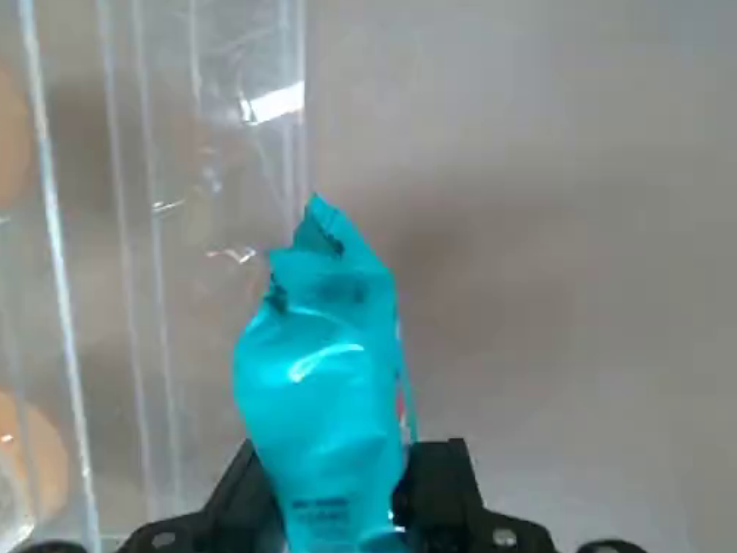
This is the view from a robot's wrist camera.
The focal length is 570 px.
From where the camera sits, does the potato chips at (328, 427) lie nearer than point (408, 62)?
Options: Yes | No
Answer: Yes
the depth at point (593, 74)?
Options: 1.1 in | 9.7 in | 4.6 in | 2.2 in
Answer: 9.7 in
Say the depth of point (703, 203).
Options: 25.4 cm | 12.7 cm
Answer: 25.4 cm
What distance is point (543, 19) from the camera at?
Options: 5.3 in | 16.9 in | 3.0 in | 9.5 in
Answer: 9.5 in
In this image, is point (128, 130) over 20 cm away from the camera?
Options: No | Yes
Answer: Yes
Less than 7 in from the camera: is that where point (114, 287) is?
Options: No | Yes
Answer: No
